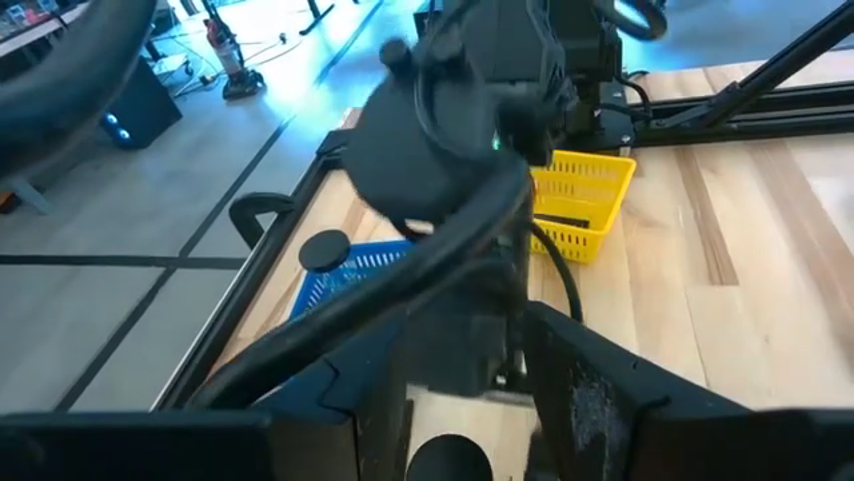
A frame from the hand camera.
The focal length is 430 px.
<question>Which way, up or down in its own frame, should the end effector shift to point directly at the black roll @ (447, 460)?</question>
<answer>Down</answer>
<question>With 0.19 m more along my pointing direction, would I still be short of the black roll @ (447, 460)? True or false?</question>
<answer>False</answer>
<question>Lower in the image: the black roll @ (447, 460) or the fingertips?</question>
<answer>The black roll @ (447, 460)</answer>
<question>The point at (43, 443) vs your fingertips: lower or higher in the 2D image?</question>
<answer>Lower</answer>
